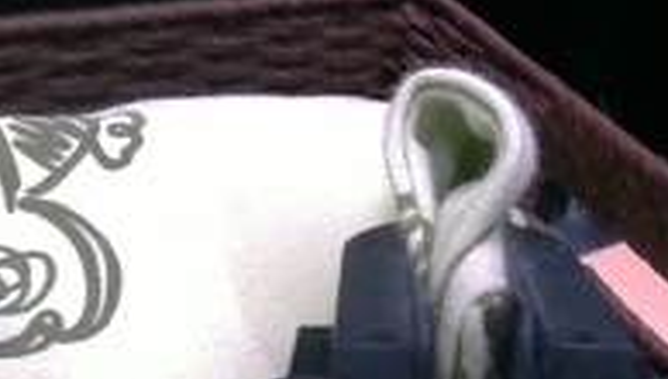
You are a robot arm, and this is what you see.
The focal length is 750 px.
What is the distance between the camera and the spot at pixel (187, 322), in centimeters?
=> 16.1 cm.
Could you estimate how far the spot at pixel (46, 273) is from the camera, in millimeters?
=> 169 mm.
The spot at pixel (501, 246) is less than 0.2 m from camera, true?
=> Yes.
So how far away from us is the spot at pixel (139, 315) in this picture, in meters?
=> 0.163 m.
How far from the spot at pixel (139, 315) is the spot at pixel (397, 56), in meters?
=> 0.185 m.
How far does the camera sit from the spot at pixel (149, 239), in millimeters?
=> 173 mm.
